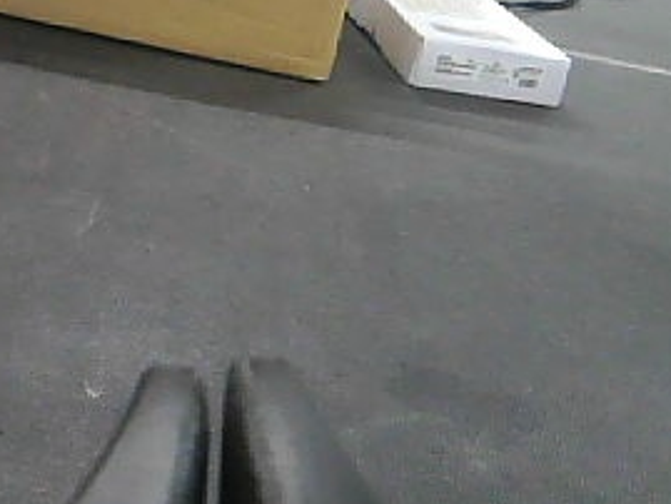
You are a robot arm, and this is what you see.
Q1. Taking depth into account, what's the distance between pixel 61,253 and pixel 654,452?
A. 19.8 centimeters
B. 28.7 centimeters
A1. B

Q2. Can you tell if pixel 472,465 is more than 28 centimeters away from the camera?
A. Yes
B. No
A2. A

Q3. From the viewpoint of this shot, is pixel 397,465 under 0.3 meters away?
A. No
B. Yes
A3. A

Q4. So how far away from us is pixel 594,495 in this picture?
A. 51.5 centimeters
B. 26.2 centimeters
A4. A

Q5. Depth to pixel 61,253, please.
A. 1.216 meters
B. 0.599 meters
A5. B

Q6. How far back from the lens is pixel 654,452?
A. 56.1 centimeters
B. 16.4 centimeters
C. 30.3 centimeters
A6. A

